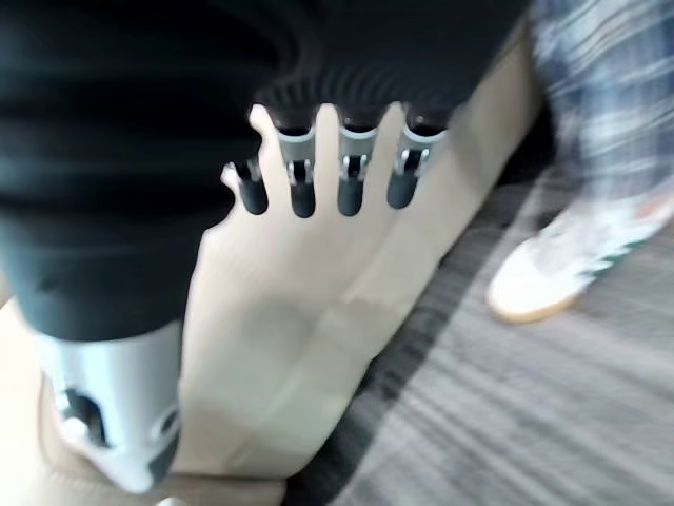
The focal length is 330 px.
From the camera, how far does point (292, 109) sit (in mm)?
78

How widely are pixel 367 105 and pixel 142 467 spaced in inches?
4.73

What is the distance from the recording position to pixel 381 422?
0.601 m

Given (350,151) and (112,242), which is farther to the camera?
(350,151)

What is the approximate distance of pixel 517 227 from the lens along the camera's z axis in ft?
1.933

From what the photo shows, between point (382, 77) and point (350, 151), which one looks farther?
point (350, 151)

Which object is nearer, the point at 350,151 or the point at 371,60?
the point at 371,60

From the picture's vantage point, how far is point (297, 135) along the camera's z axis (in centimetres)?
14.1

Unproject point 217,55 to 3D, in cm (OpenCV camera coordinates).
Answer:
(-1.7, -3.4, 5.3)

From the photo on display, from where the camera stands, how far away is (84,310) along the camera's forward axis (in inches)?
2.87

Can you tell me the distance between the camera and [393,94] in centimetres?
7.5

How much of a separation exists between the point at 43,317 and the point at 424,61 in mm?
97

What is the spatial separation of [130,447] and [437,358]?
56.2cm

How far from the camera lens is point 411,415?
0.576 meters

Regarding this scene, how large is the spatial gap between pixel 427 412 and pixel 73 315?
1.938ft

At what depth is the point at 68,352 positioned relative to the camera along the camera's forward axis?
79mm

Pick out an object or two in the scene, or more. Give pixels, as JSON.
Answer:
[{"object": "sofa", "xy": [285, 349]}]

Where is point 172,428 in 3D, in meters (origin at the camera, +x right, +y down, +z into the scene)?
(-0.046, 0.050, 0.104)
